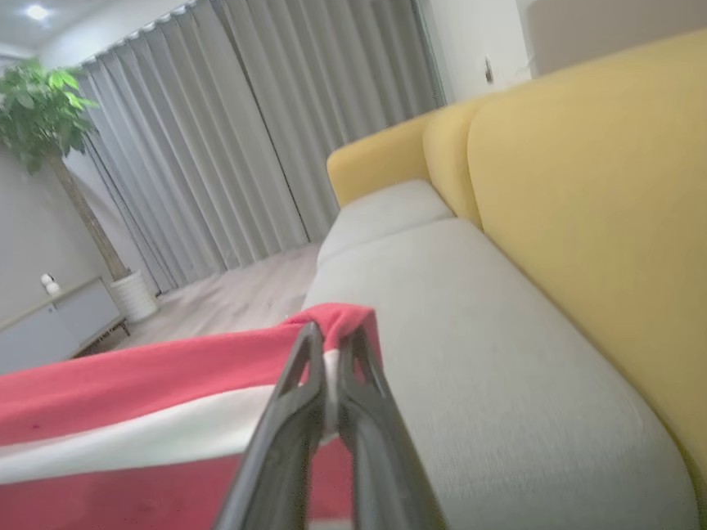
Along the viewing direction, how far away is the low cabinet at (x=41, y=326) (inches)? 87.2 in
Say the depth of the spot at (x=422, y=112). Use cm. 346.5 cm
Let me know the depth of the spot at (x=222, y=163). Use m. 3.598 m
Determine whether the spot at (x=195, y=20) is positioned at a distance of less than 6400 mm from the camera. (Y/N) Y
